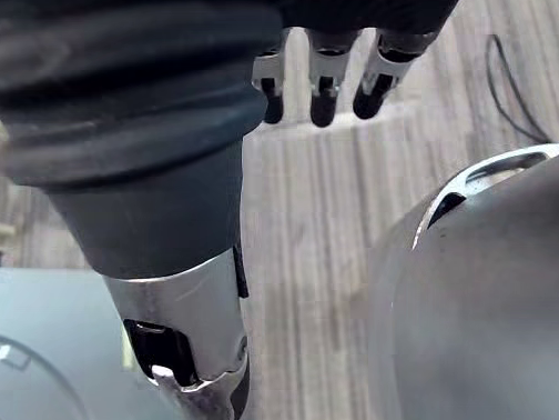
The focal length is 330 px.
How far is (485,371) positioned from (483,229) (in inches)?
2.38

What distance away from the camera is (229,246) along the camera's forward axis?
0.070 m

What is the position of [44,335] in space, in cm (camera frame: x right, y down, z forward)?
(-26.1, 13.9, 38.0)

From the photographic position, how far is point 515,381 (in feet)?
0.380

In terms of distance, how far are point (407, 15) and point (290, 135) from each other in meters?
0.570

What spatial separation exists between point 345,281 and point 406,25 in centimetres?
49.6

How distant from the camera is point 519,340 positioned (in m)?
0.118

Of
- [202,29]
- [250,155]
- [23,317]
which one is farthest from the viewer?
[250,155]

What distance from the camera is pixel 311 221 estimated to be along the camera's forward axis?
60.1 centimetres

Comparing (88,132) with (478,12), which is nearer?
(88,132)

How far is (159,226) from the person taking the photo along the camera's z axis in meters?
0.060

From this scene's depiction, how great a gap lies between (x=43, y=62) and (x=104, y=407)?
0.502 meters

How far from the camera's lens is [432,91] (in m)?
0.575

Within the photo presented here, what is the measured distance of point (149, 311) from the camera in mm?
68

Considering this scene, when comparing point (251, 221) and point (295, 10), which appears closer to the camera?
point (295, 10)

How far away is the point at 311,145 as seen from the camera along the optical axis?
0.635 metres

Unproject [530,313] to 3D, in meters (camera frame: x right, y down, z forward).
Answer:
(0.089, 0.037, 0.116)

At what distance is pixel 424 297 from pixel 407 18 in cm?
14.2

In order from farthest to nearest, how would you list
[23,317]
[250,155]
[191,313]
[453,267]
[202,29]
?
[250,155] → [23,317] → [453,267] → [191,313] → [202,29]

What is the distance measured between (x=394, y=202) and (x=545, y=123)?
25.3cm

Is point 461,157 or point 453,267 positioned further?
point 461,157

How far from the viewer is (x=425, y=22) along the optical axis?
0.317ft

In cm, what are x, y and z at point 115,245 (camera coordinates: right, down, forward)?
(-2.9, 0.6, 6.1)
